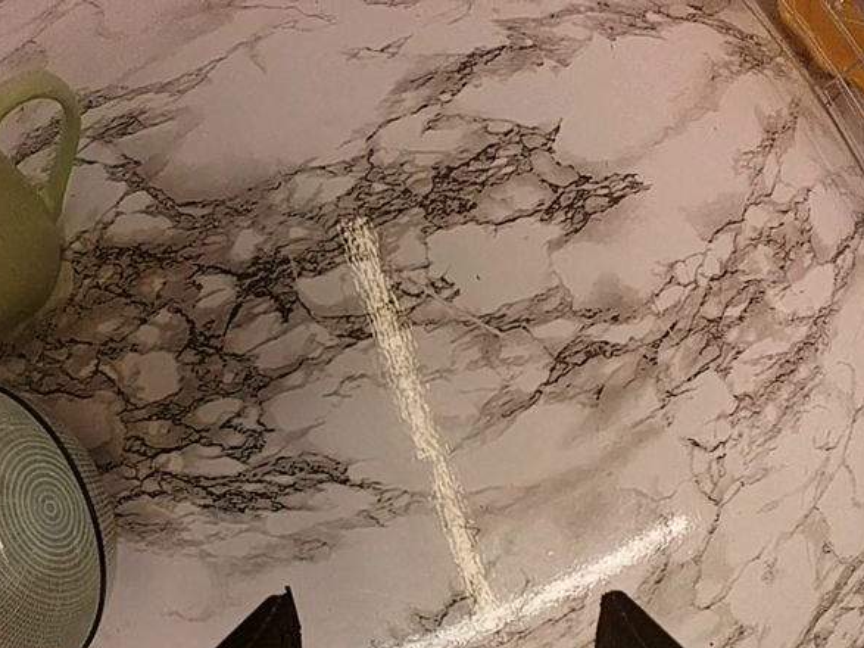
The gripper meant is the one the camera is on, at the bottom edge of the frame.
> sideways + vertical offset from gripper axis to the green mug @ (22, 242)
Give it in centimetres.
Left by 16.3 cm; up by 7.1 cm.
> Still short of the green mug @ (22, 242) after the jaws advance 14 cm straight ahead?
No.
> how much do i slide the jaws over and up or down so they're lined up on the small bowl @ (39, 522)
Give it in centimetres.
Left by 11.8 cm; up by 0.1 cm.
